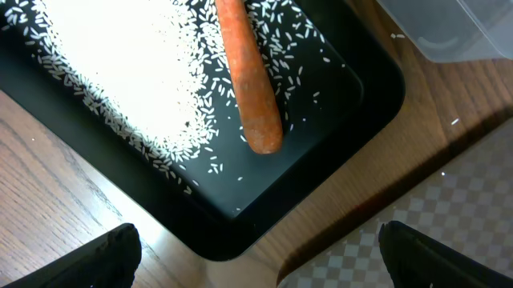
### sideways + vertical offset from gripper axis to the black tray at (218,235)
Left 3.2 centimeters, down 8.9 centimeters.

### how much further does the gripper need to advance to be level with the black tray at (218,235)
8.8 centimeters.

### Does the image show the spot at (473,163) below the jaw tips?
No.

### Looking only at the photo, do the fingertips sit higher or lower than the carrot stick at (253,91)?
Lower.

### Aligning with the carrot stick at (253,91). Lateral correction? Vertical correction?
Left 0.3 centimeters, up 2.6 centimeters.

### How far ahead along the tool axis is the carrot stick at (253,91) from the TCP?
10.6 centimeters.

